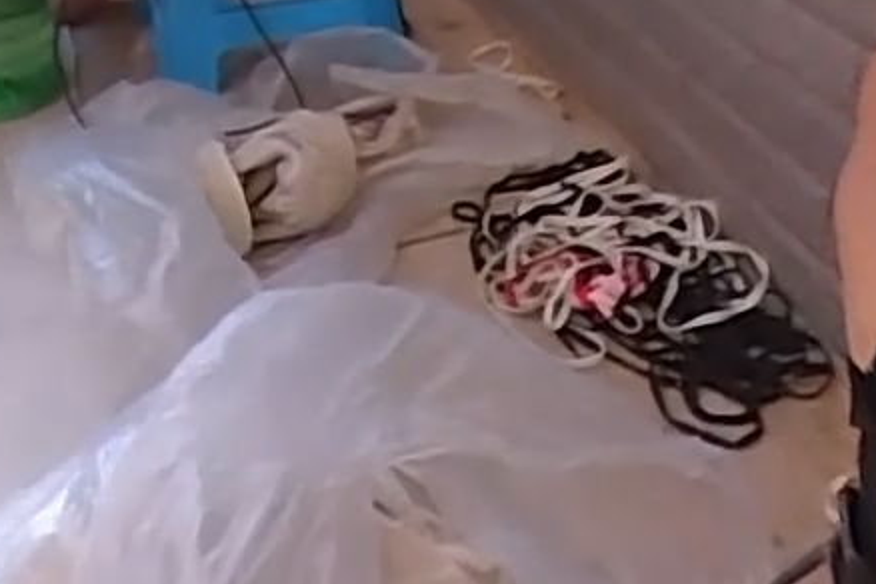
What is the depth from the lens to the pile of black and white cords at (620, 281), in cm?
112.8
